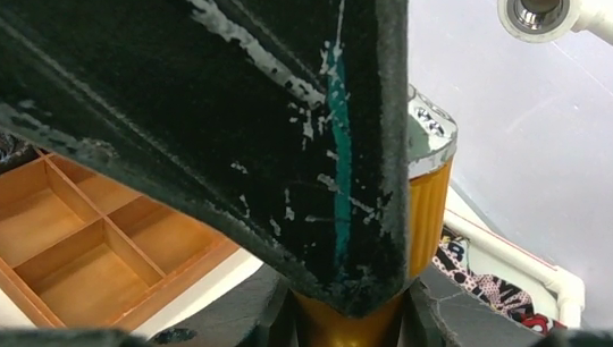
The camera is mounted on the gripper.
Range to point (526, 191)?
A) 90.5 cm B) 31.9 cm C) 45.2 cm D) 63.9 cm
Answer: D
Tell me the distance between the camera and point (339, 142).
A) 22.1 cm B) 10.0 cm C) 14.8 cm D) 6.7 cm
Answer: D
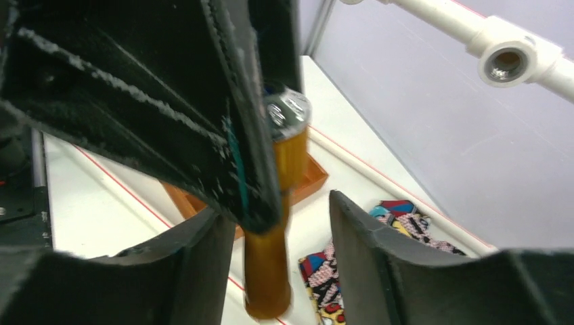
Range to point (74, 80)?
A) 16.1 cm B) 23.0 cm C) 8.0 cm D) 11.3 cm
Answer: C
Tell me the distance between the camera and point (539, 244).
A) 32.8 cm B) 53.8 cm
Answer: B
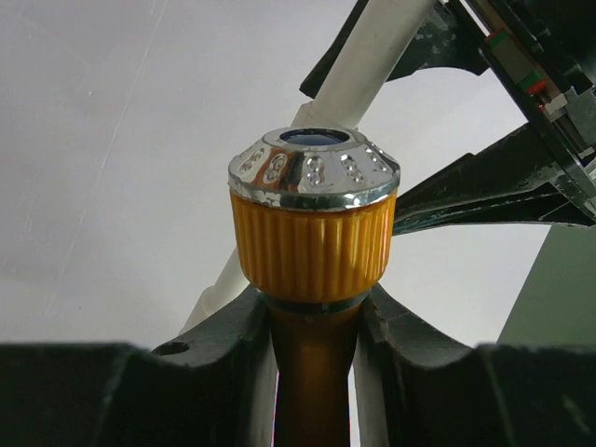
Range to point (379, 232)?
A) 37.0 cm B) 18.5 cm C) 9.2 cm D) 4.6 cm
Answer: C
Tell me the distance between the camera and point (183, 128).
A) 78.0 cm B) 51.0 cm
Answer: B
